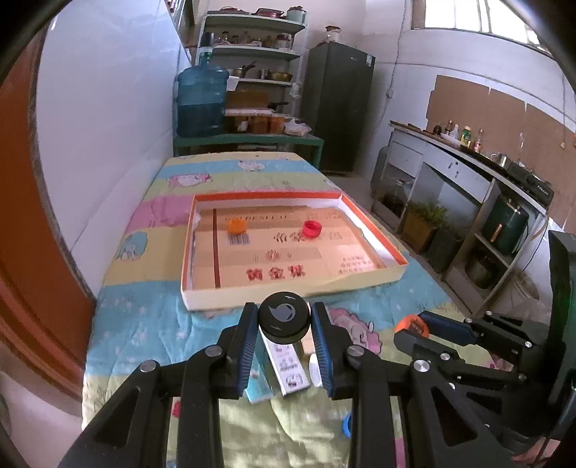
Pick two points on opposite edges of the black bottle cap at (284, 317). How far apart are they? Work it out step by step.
Real span ≈ 3.0 cm
Endpoints: (284, 291), (284, 344)
Apparent span = 344 - 291 = 53 px
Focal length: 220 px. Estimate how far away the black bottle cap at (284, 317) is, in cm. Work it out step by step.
Distance = focal length × real span / apparent span = 220 × 3.0 / 53 = 12.5 cm
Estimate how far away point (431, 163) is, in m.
1.054
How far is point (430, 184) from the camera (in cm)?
125.3
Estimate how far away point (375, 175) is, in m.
1.831
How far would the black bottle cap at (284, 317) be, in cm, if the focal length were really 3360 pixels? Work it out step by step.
Distance = focal length × real span / apparent span = 3360 × 3.0 / 53 = 190.2 cm
